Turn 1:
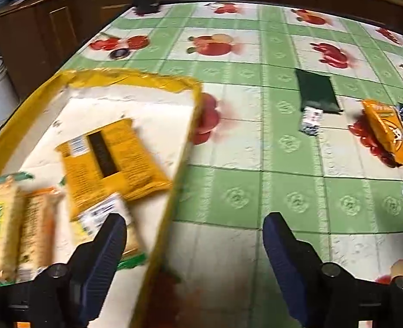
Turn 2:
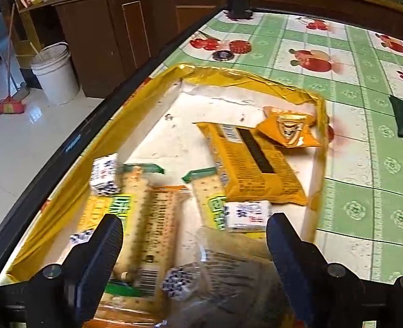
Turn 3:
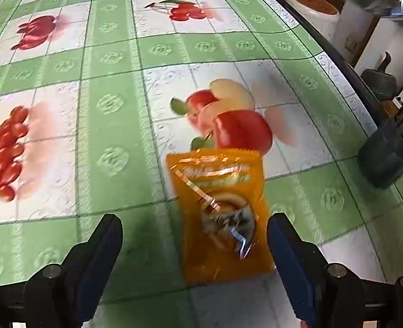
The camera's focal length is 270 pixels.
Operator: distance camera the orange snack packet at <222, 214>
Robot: 0.157 metres
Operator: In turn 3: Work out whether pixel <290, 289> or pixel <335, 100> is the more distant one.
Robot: pixel <335, 100>
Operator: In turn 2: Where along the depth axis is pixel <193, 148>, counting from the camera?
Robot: 0.273 metres
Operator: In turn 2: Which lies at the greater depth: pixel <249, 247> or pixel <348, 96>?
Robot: pixel <348, 96>
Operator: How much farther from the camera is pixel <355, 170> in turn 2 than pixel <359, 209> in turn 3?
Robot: 0.058 metres
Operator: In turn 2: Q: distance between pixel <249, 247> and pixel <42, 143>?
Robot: 1.673 metres
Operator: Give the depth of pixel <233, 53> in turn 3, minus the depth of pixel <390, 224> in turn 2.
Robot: 0.074 metres
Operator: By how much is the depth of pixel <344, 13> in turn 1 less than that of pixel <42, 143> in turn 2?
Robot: 0.439 metres
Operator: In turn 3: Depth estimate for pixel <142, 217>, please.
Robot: 0.165 metres
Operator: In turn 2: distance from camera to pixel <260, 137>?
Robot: 0.242 metres
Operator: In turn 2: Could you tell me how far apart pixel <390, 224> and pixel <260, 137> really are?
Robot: 0.151 metres
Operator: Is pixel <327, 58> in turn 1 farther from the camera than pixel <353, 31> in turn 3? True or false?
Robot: false
